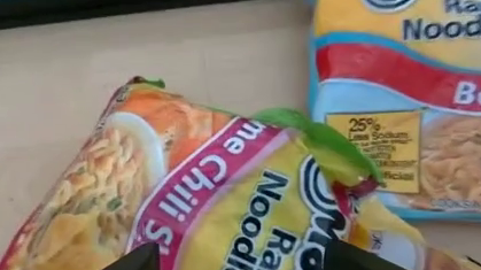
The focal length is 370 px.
gripper axis vs the ramen pack seen at (x=440, y=53): inside 4.5 centimetres? (yes/no)
no
